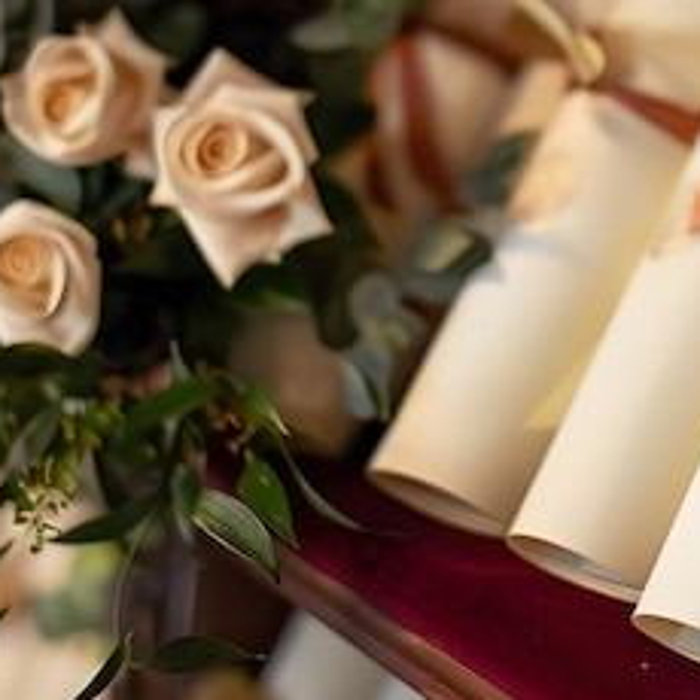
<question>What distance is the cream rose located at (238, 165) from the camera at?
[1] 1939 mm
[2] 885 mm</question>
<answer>[2]</answer>
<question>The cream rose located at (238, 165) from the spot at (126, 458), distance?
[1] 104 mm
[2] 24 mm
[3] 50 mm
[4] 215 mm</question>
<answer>[1]</answer>
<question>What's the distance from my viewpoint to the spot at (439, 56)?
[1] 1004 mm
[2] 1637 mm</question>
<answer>[1]</answer>
